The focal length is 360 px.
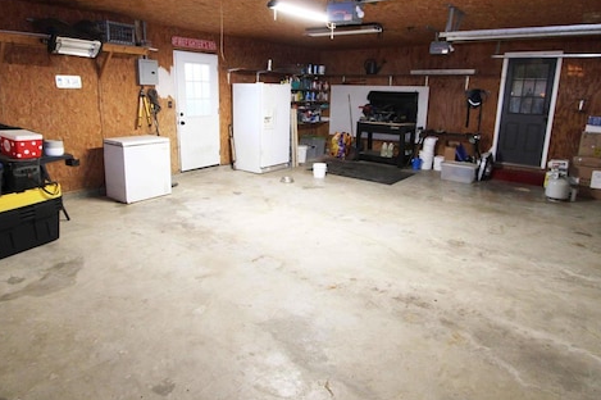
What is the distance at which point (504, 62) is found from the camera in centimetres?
646

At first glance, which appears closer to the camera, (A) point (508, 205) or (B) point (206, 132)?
(A) point (508, 205)

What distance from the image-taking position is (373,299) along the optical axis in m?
2.76

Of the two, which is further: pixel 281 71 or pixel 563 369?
pixel 281 71

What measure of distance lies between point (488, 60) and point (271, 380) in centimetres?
687

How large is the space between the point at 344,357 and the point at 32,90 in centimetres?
462

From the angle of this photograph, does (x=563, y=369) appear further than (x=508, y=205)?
No

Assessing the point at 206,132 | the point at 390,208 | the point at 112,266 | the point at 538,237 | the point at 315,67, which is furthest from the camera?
the point at 315,67

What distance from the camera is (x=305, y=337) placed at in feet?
7.67

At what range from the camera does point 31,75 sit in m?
4.21

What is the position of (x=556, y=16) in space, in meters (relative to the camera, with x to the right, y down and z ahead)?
(3.10, -2.24, 4.29)

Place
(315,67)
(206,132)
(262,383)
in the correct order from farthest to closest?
(315,67), (206,132), (262,383)

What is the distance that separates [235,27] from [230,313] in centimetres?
462

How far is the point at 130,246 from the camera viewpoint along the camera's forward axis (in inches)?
137

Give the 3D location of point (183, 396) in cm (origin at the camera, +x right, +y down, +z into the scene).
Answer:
(-58, 97, 188)

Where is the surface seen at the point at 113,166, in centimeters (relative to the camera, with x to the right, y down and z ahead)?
(-247, -46, 473)

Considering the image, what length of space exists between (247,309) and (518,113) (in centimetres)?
628

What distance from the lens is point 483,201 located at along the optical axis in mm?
5210

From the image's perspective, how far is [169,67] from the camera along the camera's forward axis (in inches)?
222

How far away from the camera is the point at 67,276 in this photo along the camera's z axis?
294 cm

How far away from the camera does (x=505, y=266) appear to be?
3.31m

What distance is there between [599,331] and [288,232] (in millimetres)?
2580

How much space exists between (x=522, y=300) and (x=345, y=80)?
6793 millimetres
